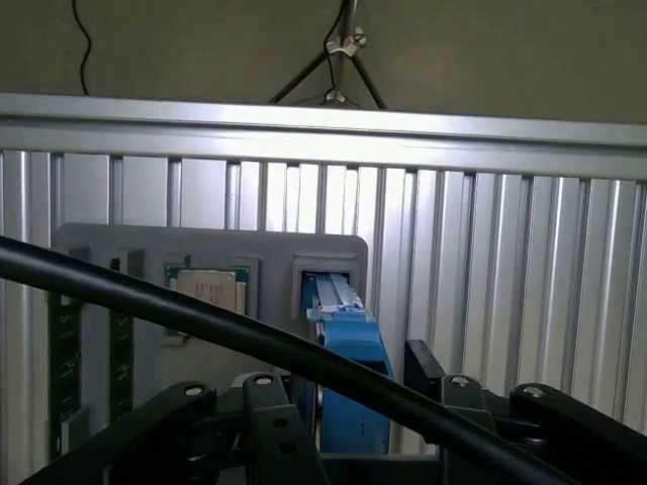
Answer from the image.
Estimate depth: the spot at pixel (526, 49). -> Roughly 44 inches.
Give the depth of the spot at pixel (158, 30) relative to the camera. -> The camera is 42 inches from the spot at pixel (158, 30).
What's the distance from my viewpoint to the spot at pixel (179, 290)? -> Close to 10 inches.
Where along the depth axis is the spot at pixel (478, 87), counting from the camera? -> Roughly 44 inches.
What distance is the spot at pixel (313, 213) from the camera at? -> About 11 inches from the camera.
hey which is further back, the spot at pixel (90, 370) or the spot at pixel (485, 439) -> The spot at pixel (90, 370) is more distant.
